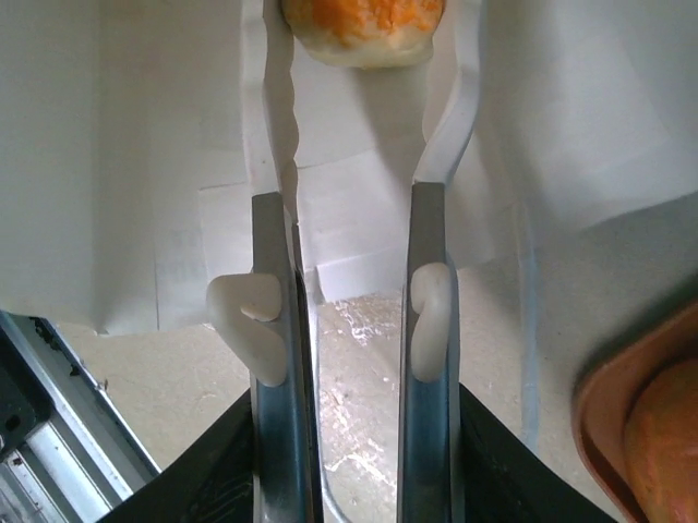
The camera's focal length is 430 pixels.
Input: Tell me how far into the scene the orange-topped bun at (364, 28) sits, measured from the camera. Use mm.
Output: 128mm
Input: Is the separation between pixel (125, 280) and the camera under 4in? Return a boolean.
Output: false
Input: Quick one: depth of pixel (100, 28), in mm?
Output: 223mm
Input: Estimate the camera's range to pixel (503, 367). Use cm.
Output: 19.7cm
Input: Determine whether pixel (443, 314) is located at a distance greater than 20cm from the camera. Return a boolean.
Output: false
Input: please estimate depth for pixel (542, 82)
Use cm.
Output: 18.7cm
